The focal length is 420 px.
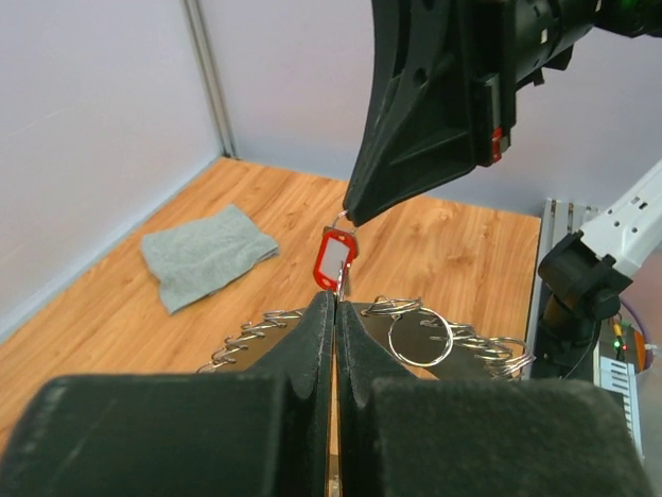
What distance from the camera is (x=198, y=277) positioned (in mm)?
660

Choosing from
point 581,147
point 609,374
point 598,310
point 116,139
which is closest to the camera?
point 598,310

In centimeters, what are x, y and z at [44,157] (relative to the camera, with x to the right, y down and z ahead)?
(-44.7, -14.1, 64.6)

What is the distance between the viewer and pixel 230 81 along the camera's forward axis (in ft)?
2.998

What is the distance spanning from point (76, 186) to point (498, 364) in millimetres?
758

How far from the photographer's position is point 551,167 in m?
0.750

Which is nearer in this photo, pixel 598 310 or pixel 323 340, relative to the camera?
pixel 323 340

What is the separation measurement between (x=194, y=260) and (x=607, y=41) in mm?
714

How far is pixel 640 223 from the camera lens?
0.428 m

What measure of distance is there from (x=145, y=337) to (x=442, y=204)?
565 millimetres

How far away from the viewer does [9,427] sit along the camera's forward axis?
0.516 meters

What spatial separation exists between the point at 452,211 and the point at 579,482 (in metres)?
0.785

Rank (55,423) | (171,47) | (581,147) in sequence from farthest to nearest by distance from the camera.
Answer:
1. (171,47)
2. (581,147)
3. (55,423)

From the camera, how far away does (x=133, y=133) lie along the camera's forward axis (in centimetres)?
78.2

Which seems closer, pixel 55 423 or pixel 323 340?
pixel 55 423

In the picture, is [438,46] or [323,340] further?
[438,46]

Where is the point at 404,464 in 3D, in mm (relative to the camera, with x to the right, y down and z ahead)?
(5, 16, 30)

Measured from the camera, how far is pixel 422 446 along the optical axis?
3.1 cm

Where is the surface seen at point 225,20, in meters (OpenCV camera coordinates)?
(-0.210, -0.453, 0.827)

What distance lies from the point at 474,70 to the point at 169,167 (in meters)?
0.797

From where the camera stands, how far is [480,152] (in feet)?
0.769

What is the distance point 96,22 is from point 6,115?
8.31 inches

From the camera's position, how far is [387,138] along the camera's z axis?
8.52 inches
